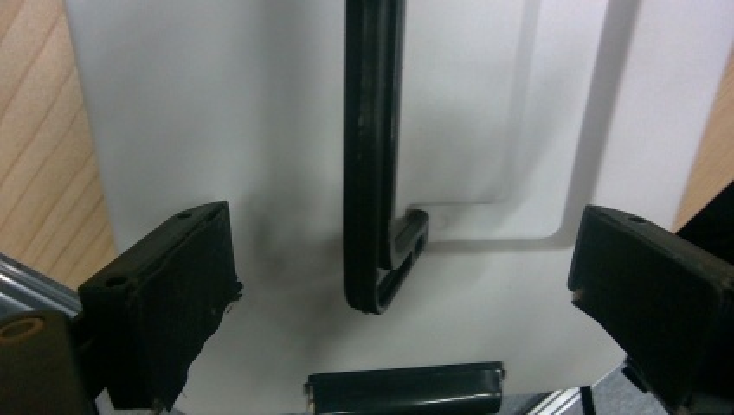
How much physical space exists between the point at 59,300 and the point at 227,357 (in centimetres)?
7.6

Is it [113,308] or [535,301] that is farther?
[535,301]

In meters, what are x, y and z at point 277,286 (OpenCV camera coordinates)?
(-0.028, 0.024, 0.116)

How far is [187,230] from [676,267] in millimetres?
93

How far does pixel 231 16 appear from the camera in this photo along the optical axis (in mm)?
93

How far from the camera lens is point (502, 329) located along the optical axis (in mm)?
133

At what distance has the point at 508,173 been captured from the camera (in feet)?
0.38

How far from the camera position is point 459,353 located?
5.30 inches

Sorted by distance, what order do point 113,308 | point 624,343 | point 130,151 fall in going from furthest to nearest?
point 130,151 → point 624,343 → point 113,308

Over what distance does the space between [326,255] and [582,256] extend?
7.0 cm

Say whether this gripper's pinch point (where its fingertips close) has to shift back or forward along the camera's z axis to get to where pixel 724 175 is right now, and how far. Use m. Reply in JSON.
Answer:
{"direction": "forward", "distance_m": 0.039}

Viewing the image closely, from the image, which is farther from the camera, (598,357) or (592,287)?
(598,357)

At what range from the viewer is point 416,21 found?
100mm

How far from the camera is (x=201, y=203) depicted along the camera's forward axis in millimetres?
104

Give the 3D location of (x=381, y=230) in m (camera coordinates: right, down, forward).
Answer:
(0.003, 0.004, 0.070)

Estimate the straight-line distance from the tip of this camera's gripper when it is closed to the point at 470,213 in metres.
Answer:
0.03

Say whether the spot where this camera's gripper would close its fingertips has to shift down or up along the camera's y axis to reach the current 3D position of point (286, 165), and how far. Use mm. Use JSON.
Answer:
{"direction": "up", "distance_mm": 20}

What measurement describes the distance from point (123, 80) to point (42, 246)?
8.0 centimetres

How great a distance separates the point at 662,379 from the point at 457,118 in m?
0.08

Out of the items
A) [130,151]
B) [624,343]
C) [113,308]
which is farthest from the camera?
[130,151]

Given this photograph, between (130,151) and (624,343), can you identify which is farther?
(130,151)

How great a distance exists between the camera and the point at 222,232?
0.286ft

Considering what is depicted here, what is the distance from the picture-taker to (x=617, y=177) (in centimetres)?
11.9

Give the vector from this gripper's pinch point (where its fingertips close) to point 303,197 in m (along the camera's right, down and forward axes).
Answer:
(-0.028, -0.010, -0.004)

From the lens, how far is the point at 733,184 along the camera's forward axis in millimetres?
172

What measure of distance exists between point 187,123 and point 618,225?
0.350 ft

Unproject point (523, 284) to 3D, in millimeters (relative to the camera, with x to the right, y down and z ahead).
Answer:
(53, 26, 128)
